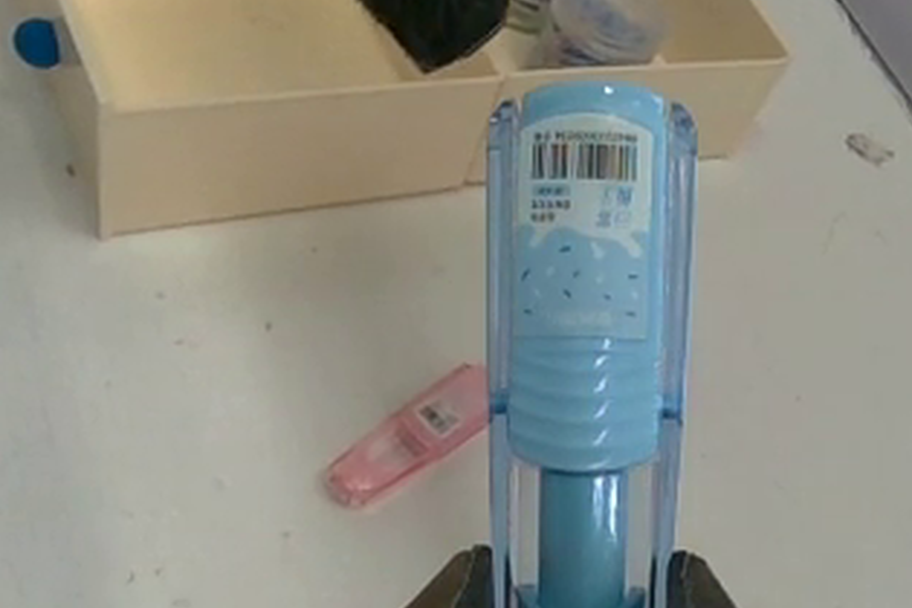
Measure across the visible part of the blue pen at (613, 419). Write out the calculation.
True span ≈ 2.3 cm
Endpoints: (493, 419), (681, 419)
Apparent span = 681 − 493 = 188 px
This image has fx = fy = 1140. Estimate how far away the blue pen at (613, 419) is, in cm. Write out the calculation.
Distance from the camera = focal length × true span / apparent span = 1140 × 2.3 / 188 = 13.9 cm
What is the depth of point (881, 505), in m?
0.539
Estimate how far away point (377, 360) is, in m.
0.475
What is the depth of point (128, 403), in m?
0.424
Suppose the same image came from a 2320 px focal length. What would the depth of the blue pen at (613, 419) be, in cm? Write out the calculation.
Distance from the camera = focal length × true span / apparent span = 2320 × 2.3 / 188 = 28.4 cm
